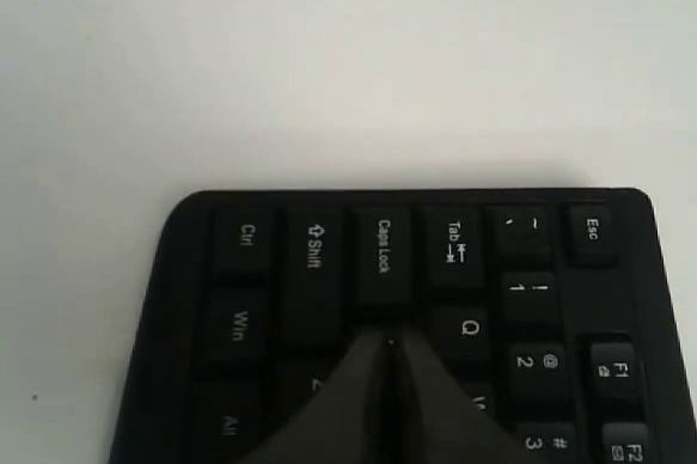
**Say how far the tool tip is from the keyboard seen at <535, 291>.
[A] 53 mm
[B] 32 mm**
A

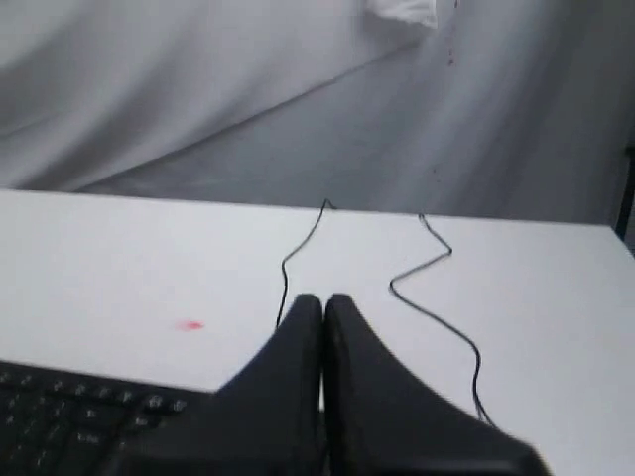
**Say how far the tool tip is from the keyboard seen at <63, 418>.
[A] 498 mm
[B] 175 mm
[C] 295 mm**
C

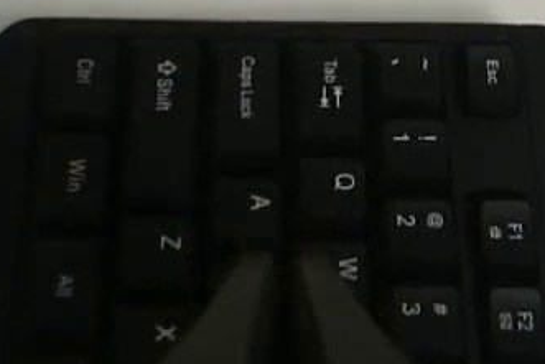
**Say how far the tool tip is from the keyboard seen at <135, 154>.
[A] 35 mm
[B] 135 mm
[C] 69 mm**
C

